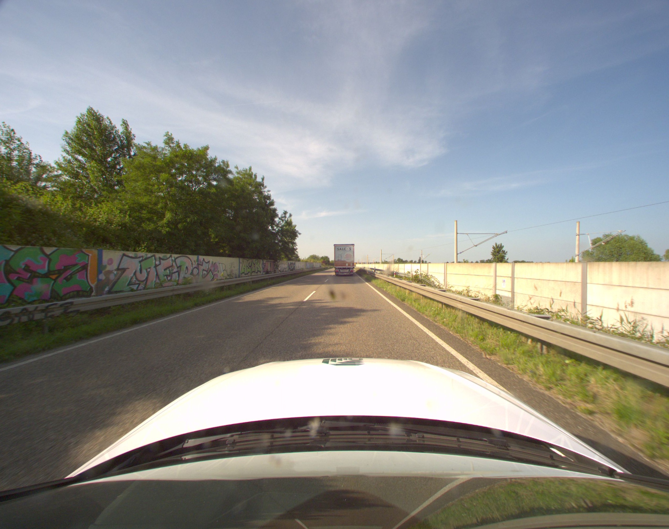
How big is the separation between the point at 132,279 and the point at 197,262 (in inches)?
182

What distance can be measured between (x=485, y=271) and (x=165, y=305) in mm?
20973

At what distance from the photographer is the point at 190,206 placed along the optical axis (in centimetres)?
1784

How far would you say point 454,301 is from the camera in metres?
6.38

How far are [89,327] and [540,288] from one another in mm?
19755

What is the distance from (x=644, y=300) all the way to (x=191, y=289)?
59.1 feet

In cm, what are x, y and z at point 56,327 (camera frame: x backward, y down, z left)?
(-569, 145, 641)

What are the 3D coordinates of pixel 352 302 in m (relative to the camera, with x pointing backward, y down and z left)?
(-9.97, 1.54, -0.55)

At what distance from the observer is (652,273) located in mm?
9472

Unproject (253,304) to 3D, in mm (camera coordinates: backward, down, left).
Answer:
(-9653, 1581, 3321)

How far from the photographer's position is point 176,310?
839 centimetres

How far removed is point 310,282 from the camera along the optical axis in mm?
21844

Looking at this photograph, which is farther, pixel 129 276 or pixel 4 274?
pixel 129 276

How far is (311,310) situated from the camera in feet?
27.4

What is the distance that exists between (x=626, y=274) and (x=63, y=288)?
20668mm

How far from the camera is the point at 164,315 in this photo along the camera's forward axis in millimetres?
7665

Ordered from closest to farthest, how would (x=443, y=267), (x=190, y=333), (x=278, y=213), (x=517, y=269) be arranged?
(x=190, y=333), (x=517, y=269), (x=443, y=267), (x=278, y=213)

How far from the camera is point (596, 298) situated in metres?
11.5

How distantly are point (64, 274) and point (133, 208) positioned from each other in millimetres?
11774

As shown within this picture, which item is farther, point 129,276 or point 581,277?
point 581,277

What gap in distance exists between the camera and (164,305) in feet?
27.6

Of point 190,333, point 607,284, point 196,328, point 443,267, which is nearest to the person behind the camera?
point 190,333

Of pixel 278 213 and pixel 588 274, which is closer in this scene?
pixel 588 274
